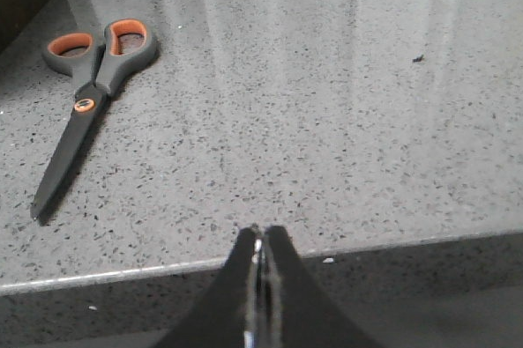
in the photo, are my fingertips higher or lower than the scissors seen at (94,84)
Lower
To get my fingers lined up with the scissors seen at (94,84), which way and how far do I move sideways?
Left 10.1 centimeters
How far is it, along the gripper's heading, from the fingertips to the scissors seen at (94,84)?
Roughly 16.5 centimeters
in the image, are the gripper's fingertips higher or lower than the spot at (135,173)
Lower
